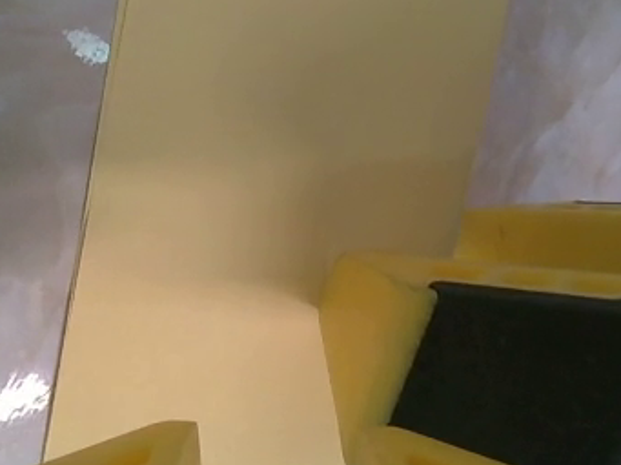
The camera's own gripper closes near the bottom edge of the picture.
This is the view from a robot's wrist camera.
In gripper coordinates, the offset from the fingertips to the paper at column 288, row 117 is 0.1 inches right, 0.8 inches up and 2.9 inches forward.
